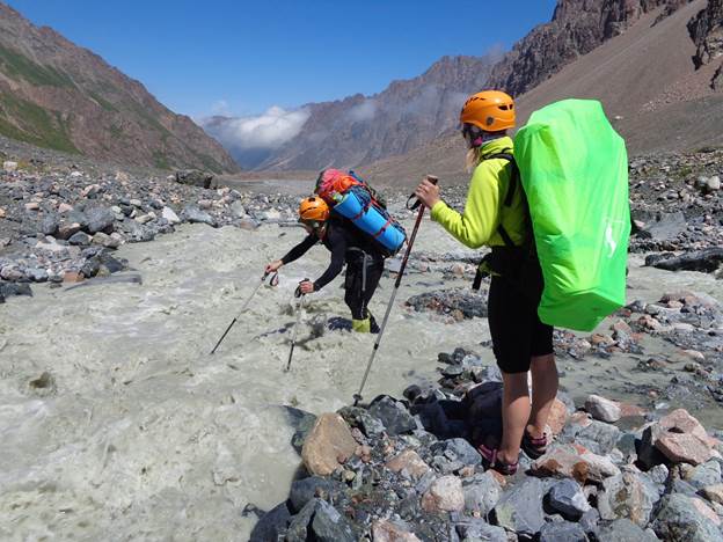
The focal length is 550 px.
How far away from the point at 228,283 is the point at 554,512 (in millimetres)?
8487

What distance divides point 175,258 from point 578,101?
35.0 ft

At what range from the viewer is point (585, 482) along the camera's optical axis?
394 centimetres

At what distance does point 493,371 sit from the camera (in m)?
6.31

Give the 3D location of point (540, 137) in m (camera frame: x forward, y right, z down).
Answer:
(3.32, 1.08, -0.81)

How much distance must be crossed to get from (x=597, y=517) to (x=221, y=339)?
17.8 feet

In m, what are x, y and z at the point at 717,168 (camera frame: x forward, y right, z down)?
(22.41, 14.53, -4.18)

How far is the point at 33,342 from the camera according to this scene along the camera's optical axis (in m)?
7.66

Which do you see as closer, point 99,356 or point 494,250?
point 494,250

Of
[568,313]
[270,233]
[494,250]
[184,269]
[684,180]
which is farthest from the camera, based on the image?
[684,180]

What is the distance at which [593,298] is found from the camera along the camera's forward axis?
321 centimetres

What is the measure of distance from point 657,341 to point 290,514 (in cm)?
651

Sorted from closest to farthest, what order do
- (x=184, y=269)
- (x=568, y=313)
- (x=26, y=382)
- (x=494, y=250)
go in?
1. (x=568, y=313)
2. (x=494, y=250)
3. (x=26, y=382)
4. (x=184, y=269)

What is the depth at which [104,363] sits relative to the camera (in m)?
7.31

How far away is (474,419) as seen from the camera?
16.7 feet

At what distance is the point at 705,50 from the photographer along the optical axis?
7081 cm

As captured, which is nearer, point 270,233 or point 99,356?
point 99,356

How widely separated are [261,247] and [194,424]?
954 centimetres

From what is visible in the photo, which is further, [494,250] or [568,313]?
[494,250]

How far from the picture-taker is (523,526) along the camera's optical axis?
3.57 meters

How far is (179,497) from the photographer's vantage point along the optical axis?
14.4ft

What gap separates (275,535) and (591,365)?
16.8 ft

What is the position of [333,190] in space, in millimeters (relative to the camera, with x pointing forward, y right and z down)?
(7168, -370, -1050)
